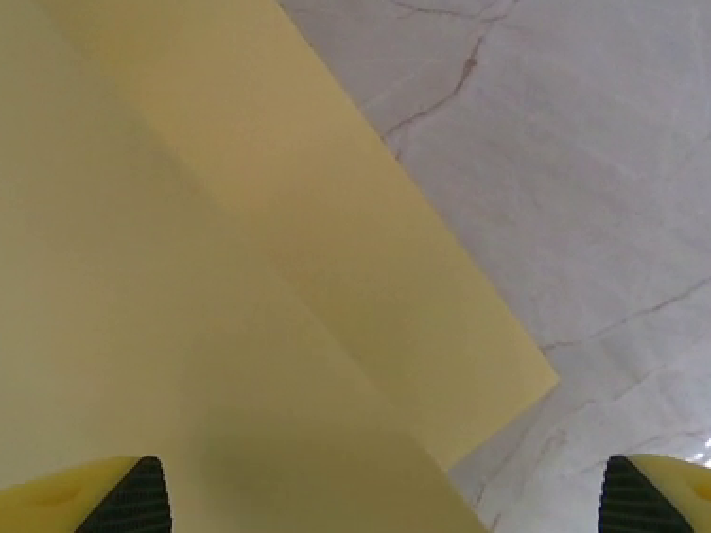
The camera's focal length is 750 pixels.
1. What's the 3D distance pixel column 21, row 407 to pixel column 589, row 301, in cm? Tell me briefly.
Around 10.8 centimetres, point to point.
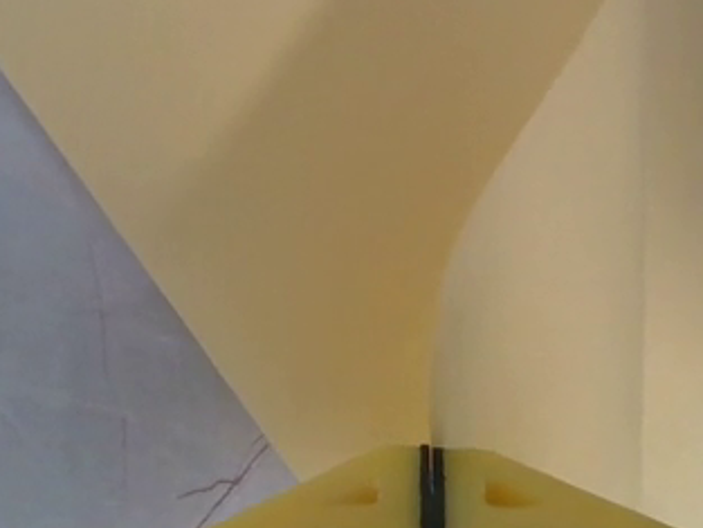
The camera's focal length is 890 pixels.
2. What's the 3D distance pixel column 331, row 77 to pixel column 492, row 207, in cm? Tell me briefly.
Around 3.0 centimetres, point to point.
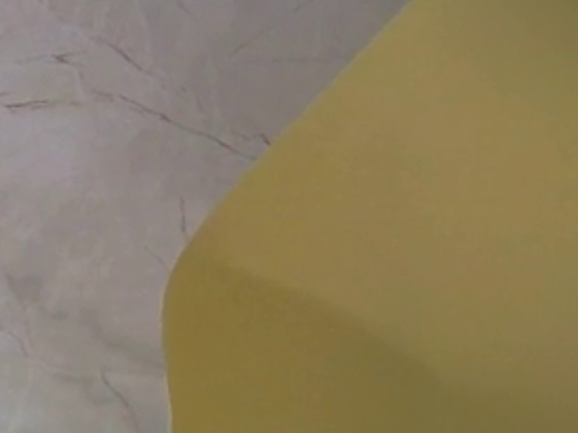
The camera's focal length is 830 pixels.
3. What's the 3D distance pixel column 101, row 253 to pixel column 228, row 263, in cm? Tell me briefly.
Around 2.2 centimetres, point to point.
